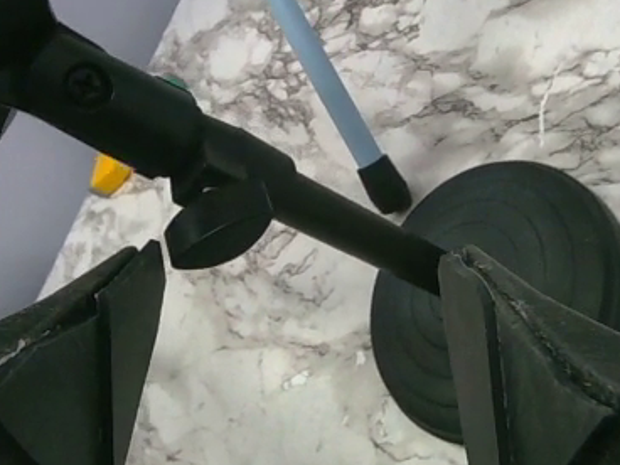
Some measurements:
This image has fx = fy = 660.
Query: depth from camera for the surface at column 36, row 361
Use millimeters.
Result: Roughly 96mm from the viewpoint.
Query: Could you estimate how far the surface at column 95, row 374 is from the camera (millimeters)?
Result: The camera is 118mm from the surface at column 95, row 374.
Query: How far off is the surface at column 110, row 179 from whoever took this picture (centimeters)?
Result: Maybe 62.6cm.
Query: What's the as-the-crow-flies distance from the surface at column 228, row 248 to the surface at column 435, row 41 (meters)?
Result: I'd say 0.233m.
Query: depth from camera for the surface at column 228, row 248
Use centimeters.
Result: Estimated at 16.3cm.
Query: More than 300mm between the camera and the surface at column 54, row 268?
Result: yes
